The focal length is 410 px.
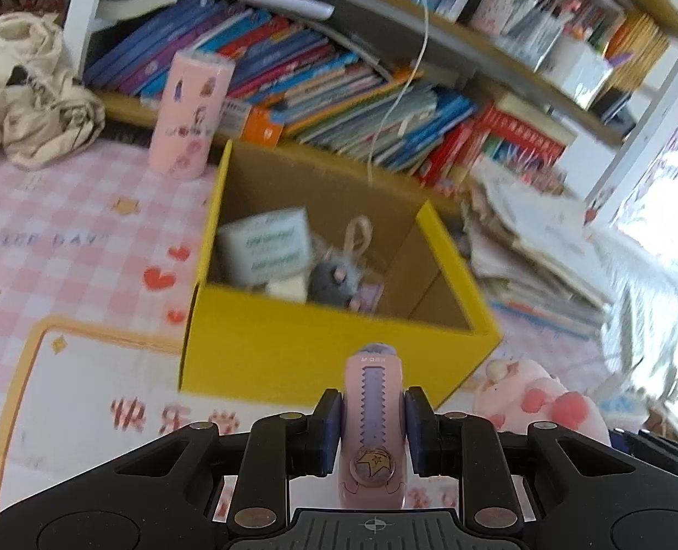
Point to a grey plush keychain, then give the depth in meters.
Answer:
[335,280], 0.359 meters

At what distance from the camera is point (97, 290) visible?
33.6cm

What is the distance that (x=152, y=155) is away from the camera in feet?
1.64

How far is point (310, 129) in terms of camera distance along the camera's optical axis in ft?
2.15

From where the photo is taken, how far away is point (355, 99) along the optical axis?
623 mm

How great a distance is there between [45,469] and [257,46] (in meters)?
0.60

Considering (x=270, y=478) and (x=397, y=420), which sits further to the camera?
(x=397, y=420)

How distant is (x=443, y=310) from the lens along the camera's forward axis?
0.40m

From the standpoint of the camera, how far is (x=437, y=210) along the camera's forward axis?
0.70m

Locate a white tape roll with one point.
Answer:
(266, 244)

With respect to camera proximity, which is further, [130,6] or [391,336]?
[130,6]

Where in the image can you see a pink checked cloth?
(19, 250)

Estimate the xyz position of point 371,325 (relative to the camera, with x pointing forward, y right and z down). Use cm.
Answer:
(27.3, 2.1, 3.4)

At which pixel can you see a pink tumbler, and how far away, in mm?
(189, 112), 459 mm

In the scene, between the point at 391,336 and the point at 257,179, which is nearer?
the point at 391,336

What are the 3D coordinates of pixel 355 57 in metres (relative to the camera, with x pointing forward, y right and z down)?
(0.582, 0.019, -0.342)

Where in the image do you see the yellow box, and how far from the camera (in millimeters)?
[321, 354], 287 millimeters

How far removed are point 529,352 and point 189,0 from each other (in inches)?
29.03

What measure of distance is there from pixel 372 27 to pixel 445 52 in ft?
0.52

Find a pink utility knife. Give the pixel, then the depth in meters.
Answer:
[373,414], 0.121 meters

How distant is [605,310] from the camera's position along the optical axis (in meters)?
0.57

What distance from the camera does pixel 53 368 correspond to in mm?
261

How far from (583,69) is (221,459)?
710mm
